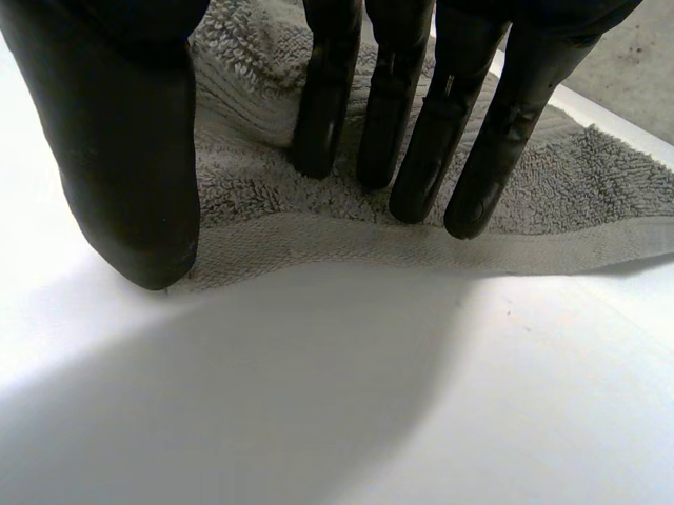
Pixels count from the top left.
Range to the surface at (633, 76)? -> 56.2 centimetres.
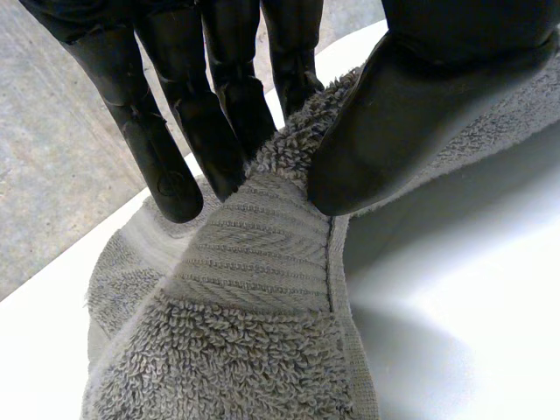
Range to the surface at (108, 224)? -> 56.8 centimetres.
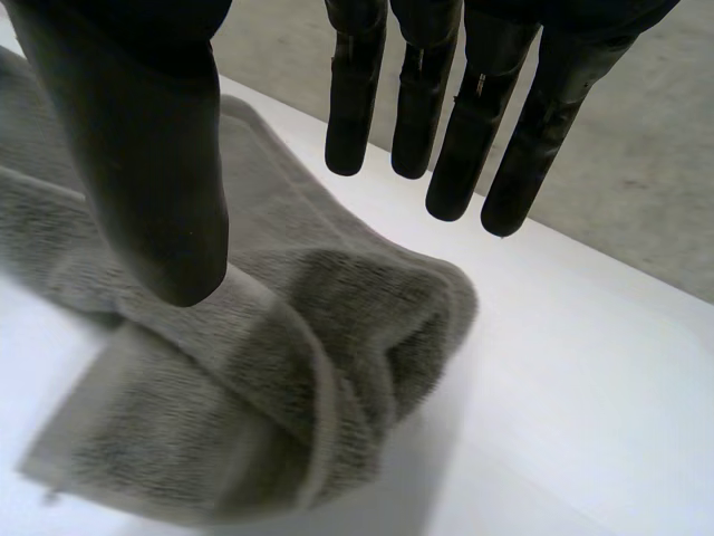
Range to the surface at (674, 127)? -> 58.7 centimetres.
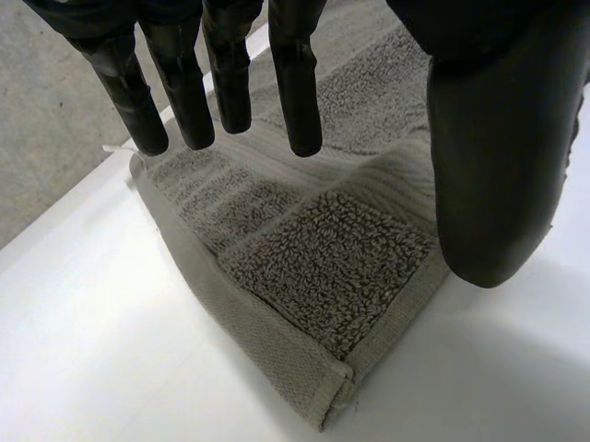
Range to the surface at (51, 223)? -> 49.9 centimetres.
